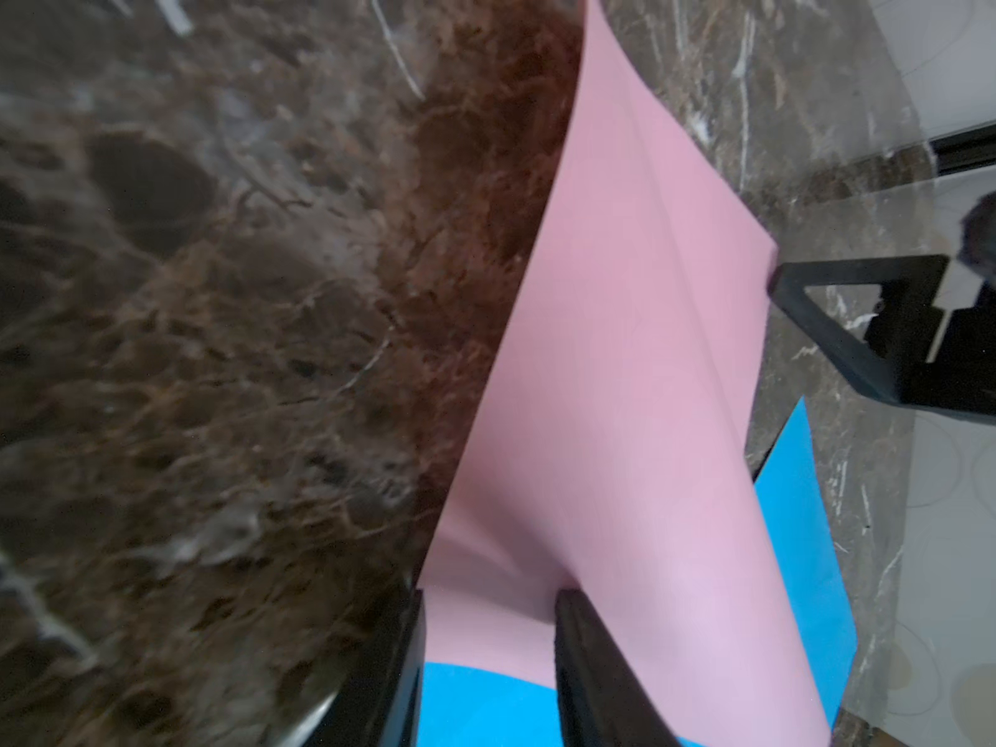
In this camera frame, the fingers aim at the blue paper near (482, 709) once they move down.
The depth of the blue paper near (482, 709) is 0.11 meters.
